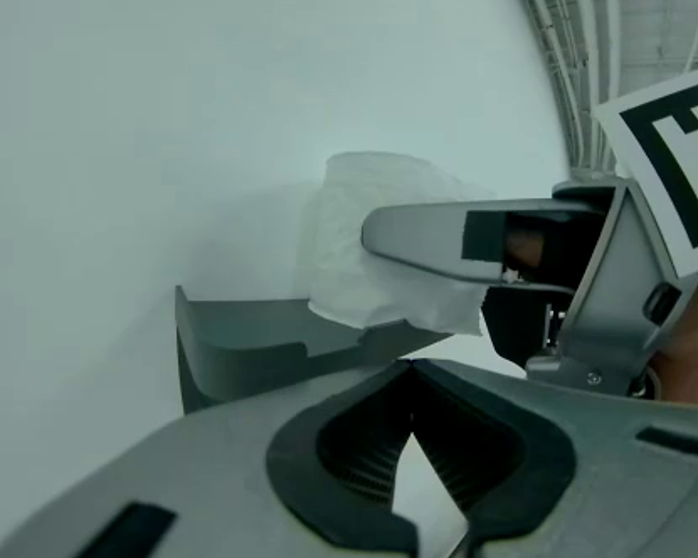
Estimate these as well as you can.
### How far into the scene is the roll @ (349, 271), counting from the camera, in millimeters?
142 millimeters

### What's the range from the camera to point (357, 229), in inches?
5.4 inches

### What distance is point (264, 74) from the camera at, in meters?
0.148 meters

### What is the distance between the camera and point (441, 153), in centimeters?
30.1 centimeters

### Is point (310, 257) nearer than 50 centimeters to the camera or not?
yes

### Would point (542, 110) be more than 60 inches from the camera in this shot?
no

